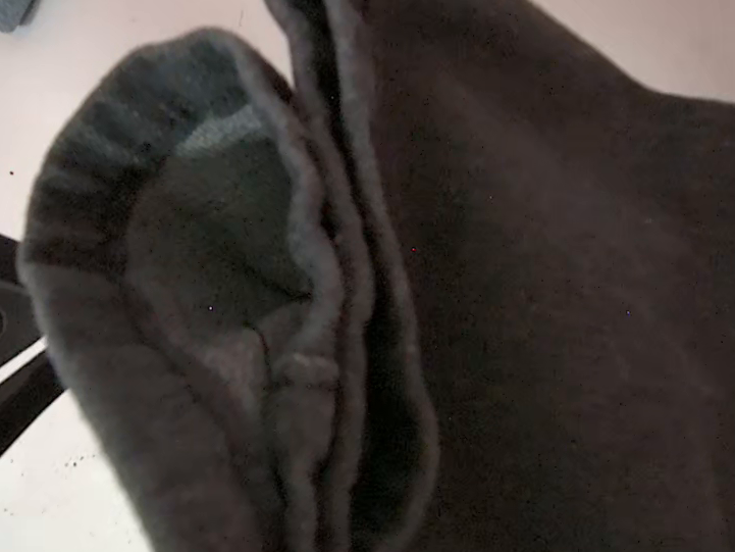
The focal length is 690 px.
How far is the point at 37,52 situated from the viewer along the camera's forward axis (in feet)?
1.29

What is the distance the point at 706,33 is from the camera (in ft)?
0.80

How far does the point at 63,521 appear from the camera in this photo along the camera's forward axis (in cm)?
34.8

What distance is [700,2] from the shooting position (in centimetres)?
24.6
